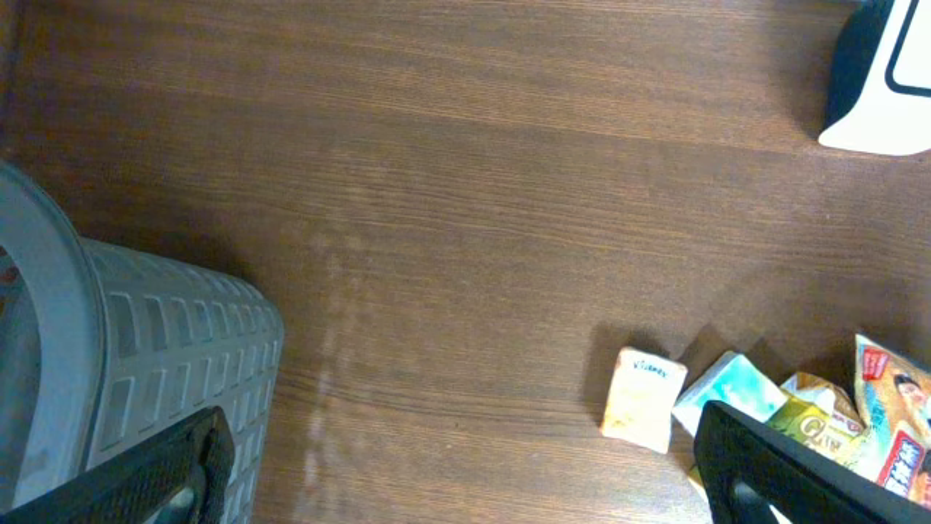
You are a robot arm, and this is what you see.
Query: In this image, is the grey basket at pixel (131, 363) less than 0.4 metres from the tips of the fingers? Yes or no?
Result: yes
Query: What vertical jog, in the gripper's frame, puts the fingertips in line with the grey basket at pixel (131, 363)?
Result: 0.057 metres down
